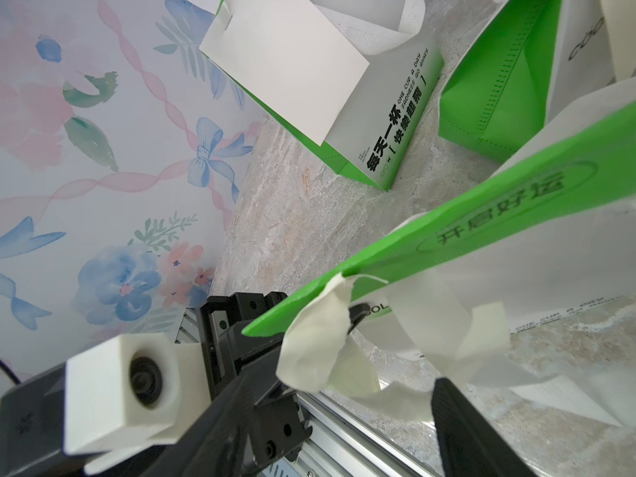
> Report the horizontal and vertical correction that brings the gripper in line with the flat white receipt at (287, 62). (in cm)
Adjust 5.7 centimeters left and 11.4 centimeters up.
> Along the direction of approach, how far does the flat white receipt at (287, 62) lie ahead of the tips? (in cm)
Something like 22.6 centimeters.
